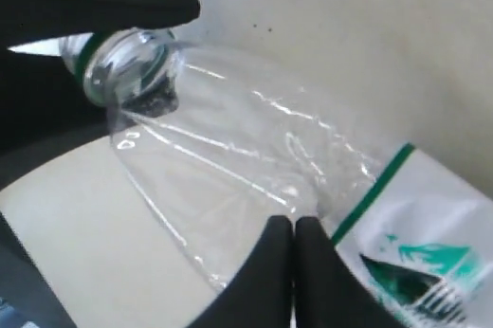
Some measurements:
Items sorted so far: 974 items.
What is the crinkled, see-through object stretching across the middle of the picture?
It is a clear plastic bottle.

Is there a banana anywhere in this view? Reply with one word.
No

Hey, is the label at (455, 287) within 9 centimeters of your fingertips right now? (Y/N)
Y

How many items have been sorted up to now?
So far, 974 items have been sorted.

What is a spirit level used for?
A spirit level is used to check whether a surface is perfectly horizontal or vertical.

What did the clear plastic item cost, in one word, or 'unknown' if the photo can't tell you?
Unknown

